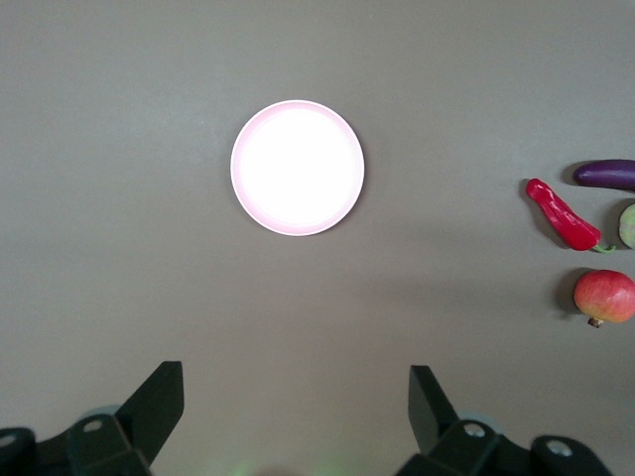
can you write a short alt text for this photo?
a round plate with a pink rim on a plain grey surface, with some produce at the right edge and black gripper fingers at the bottom.
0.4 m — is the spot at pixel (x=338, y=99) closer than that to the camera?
Nope
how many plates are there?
just one
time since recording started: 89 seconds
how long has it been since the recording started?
it's been 89 seconds since the recording started.
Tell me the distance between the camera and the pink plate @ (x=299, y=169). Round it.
0.59 m.
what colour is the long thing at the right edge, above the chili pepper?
dark purple
